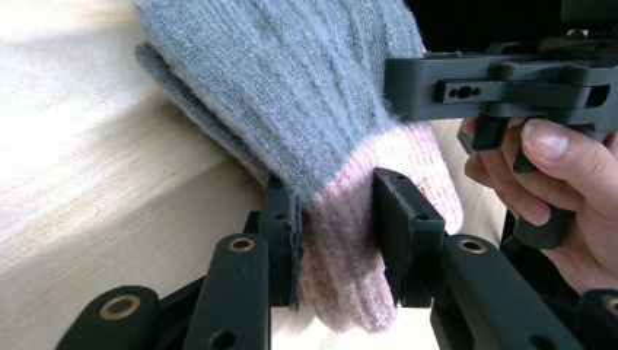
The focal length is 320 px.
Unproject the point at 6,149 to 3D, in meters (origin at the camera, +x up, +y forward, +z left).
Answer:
(0.007, 0.081, 0.078)

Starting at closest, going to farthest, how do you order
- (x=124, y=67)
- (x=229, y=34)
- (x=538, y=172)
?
(x=229, y=34) < (x=124, y=67) < (x=538, y=172)

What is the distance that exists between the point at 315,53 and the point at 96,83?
70mm

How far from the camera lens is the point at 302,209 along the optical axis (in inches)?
3.40

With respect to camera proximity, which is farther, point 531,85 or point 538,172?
point 538,172

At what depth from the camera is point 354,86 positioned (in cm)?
11.4

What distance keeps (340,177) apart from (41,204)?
0.079 meters

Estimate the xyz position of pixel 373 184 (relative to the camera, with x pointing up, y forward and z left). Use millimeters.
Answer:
(-3, 95, -19)

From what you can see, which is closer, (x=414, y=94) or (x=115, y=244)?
(x=115, y=244)

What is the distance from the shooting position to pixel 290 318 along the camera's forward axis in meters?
0.119

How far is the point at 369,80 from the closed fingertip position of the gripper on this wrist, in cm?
4.7

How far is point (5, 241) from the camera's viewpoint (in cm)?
7.6

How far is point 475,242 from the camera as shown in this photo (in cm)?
6.5

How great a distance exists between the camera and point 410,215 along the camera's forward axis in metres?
0.070

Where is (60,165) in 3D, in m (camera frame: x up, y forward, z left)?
(0.003, 0.087, 0.069)

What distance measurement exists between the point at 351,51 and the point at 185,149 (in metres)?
0.071

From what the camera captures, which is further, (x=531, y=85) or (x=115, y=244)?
(x=531, y=85)

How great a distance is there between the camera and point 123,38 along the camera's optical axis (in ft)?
0.359

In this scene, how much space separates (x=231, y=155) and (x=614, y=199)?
16.7 centimetres

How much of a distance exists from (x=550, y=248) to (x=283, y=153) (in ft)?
0.610

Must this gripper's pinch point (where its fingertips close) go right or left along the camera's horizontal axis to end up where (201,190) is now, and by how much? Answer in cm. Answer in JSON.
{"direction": "left", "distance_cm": 4.7}

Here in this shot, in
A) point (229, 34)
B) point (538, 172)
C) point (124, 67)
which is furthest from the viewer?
point (538, 172)

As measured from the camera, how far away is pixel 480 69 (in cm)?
12.4

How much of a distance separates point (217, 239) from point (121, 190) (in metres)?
0.034

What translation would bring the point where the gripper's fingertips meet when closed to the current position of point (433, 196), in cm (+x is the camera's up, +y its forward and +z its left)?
(-0.1, 0.9, -3.9)

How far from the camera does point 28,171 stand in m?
0.083

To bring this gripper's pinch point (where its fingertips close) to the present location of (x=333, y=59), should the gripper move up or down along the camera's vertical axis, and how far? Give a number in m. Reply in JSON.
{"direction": "up", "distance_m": 0.044}
